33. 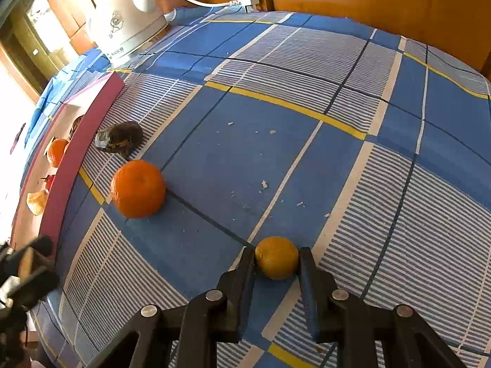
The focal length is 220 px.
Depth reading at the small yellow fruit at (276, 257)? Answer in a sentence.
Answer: From the viewpoint of this photo, the small yellow fruit at (276, 257) is 4.2 inches away.
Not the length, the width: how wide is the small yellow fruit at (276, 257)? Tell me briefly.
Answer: The small yellow fruit at (276, 257) measures 0.9 inches across.
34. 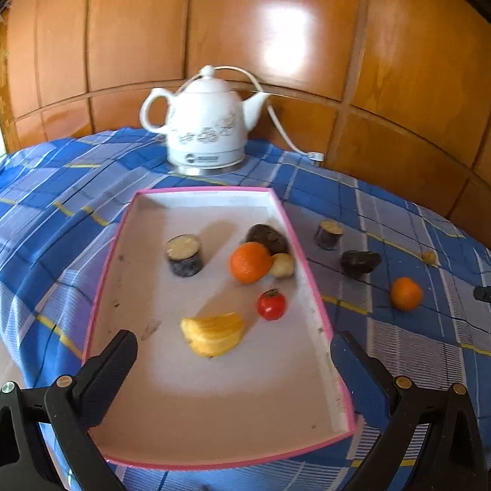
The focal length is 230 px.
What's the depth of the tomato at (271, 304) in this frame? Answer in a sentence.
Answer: As far as I can tell, the tomato at (271, 304) is 7.4 inches from the camera.
